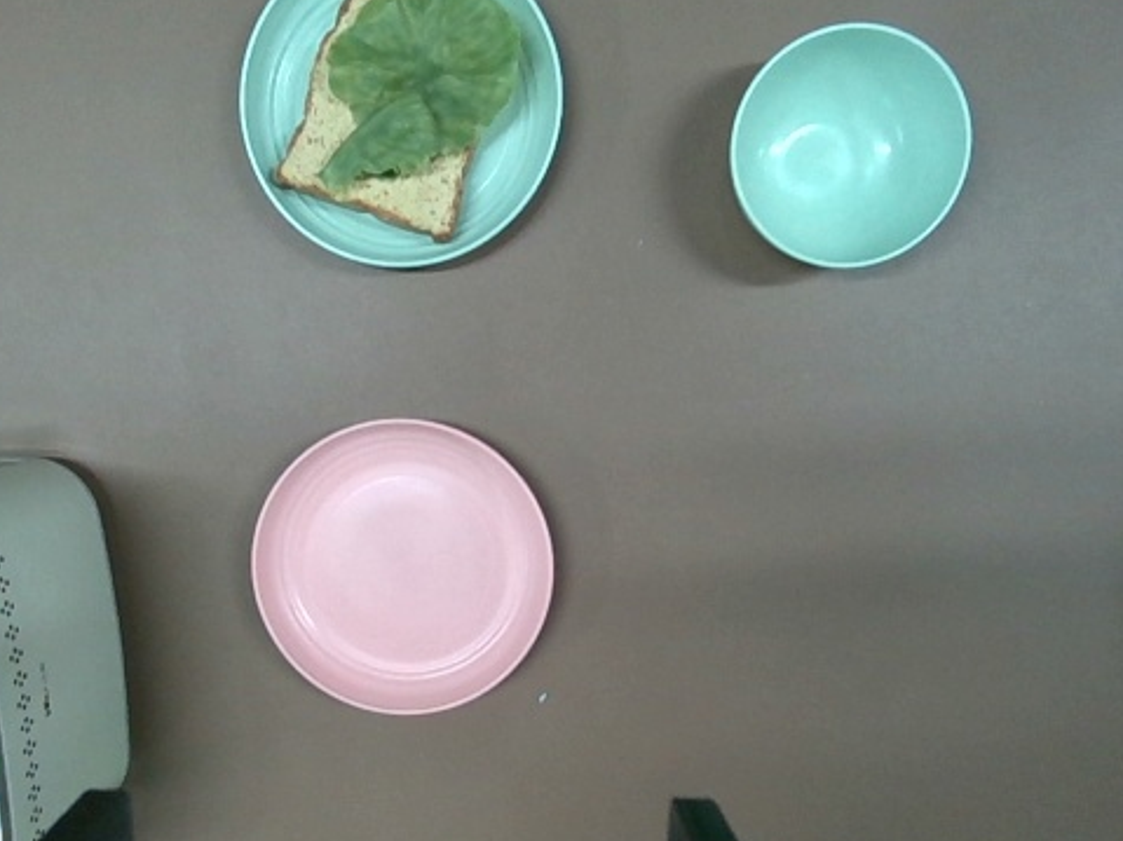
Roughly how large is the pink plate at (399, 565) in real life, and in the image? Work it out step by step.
True span ≈ 20.2 cm
Opposite edges: (252, 568), (554, 568)
Span in pixels = 554 − 252 = 302 px
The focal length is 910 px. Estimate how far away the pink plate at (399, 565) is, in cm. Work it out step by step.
Depth = focal length × true span ÷ span in pixels = 910 × 20.2 ÷ 302 = 60.9 cm
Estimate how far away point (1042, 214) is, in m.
0.567
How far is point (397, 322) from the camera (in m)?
0.597
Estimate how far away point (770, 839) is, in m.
0.631
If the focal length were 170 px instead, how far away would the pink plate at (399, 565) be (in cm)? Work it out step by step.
Depth = focal length × true span ÷ span in pixels = 170 × 20.2 ÷ 302 = 11.4 cm
